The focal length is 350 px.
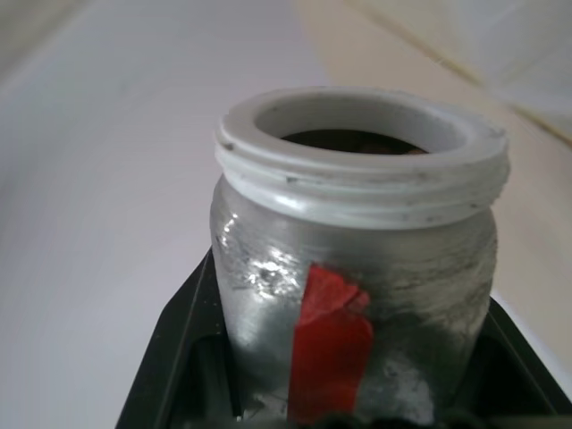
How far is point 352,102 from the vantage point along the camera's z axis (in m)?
0.065

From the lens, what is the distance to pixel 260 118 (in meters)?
0.062

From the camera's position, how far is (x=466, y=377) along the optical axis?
0.065 m

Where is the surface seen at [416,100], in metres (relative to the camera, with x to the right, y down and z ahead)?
(0.024, -0.021, 0.064)

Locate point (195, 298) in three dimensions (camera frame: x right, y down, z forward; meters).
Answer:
(-0.017, 0.015, 0.065)

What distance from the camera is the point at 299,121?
0.219 ft

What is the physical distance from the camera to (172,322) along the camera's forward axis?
6.1cm

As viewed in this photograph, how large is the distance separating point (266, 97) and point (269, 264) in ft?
0.103

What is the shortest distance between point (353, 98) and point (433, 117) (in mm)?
15

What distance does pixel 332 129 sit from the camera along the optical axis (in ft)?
0.224

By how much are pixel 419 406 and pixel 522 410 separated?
0.053 ft

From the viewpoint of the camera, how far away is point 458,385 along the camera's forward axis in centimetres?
6.5

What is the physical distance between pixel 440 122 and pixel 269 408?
59 millimetres

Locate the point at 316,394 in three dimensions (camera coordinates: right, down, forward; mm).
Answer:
(5, 29, 57)

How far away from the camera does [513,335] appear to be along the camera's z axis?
0.064 meters

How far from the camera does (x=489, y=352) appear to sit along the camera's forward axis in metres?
0.063

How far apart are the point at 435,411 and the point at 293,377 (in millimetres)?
28
